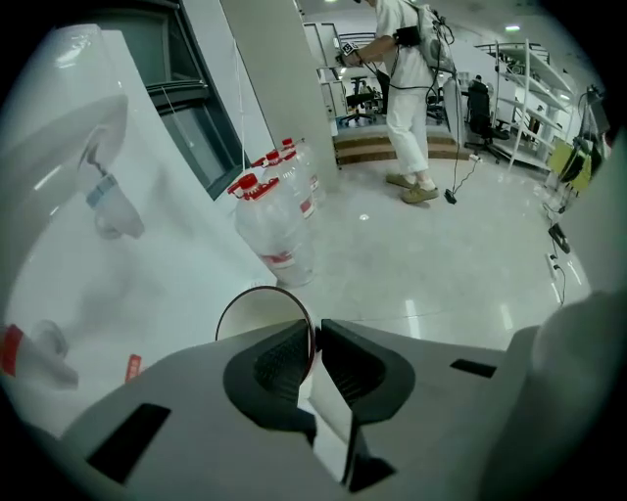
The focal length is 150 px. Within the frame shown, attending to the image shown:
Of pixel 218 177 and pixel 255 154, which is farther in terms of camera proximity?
pixel 218 177

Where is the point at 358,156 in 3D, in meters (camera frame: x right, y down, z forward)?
(0.544, -1.159, 1.629)

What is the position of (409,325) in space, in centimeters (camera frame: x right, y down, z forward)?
(39.0, 31.2, 50.5)

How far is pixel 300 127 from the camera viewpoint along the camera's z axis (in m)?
0.90

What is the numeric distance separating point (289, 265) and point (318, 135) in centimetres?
96.3

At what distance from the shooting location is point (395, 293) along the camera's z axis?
0.61m

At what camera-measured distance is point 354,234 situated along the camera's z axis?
2.978 ft

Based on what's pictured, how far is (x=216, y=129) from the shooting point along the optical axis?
34.26 inches

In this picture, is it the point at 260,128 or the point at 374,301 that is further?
the point at 260,128

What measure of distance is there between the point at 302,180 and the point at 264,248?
44.3 centimetres

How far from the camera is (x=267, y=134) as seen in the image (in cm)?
94.6

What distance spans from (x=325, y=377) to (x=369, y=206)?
1.07 meters

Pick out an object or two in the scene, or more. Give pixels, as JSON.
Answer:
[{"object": "white paper cup", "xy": [258, 311]}]

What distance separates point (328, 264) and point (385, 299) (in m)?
0.34

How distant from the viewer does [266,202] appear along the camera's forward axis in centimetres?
46.9

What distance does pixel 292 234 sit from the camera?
568mm

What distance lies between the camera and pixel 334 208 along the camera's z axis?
113.4cm

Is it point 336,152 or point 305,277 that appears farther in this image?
point 336,152
